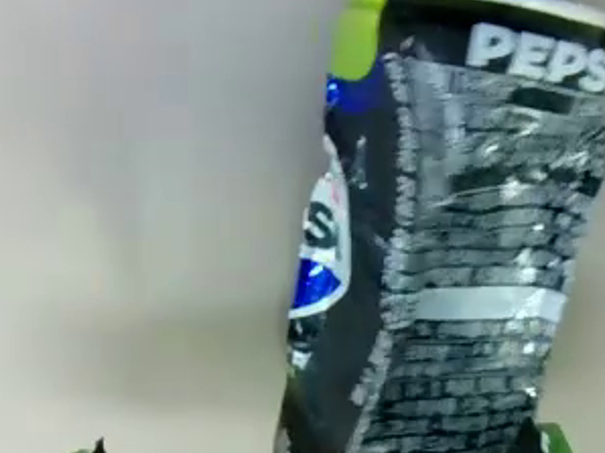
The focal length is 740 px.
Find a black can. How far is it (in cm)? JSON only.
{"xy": [474, 92], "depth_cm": 10.9}
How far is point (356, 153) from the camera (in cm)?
12.3
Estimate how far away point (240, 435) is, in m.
0.19
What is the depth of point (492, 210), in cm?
11.7
